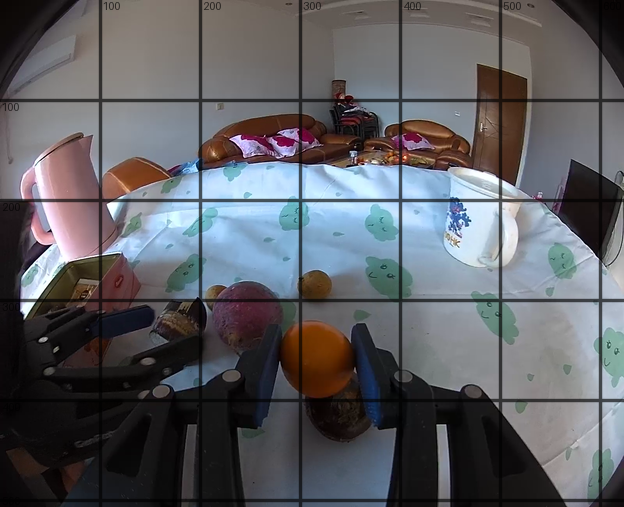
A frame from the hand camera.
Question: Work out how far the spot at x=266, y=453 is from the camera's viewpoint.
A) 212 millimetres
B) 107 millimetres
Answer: B)

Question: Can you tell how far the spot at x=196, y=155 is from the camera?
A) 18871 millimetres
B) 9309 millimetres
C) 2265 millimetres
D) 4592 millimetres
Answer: C)

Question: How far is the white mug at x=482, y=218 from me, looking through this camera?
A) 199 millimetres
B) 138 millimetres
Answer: A)

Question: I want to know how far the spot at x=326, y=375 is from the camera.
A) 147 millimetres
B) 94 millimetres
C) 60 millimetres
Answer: B)

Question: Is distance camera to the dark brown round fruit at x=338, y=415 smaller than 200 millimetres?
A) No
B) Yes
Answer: B)

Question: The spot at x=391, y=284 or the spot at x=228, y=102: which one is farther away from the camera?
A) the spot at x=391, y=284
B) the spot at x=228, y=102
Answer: B)

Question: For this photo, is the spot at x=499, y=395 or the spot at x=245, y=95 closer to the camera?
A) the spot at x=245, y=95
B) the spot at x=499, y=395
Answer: B)

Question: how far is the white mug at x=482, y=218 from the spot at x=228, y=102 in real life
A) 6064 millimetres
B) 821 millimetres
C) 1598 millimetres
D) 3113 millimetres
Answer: D)

